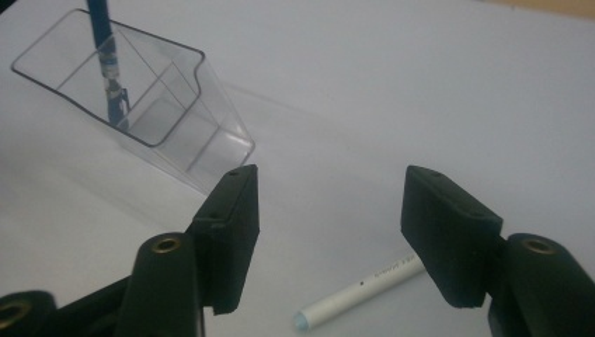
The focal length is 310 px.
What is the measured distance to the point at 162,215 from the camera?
25.0cm

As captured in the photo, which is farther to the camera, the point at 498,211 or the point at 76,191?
the point at 76,191

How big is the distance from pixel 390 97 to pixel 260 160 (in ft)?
0.405

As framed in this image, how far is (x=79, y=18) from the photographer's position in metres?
0.217

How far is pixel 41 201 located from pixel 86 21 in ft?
0.557

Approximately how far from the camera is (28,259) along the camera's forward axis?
25.4 centimetres

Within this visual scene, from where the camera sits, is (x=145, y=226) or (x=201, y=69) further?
(x=145, y=226)

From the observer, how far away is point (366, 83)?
271 millimetres

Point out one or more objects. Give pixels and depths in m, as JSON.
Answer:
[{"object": "white pen", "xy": [358, 291], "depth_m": 0.190}]

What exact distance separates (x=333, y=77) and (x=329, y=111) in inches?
1.46

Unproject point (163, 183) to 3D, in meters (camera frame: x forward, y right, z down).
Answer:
(0.264, -0.116, 0.013)

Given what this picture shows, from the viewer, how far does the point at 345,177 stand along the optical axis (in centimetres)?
23.7

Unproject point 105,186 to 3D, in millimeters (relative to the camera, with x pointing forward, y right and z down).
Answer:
(273, -172, 16)

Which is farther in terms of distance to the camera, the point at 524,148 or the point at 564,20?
the point at 564,20

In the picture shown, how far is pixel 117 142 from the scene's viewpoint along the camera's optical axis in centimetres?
29.2

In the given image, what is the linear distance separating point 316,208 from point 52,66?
0.215 m

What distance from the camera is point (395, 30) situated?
292 mm

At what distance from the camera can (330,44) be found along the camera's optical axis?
11.74 inches
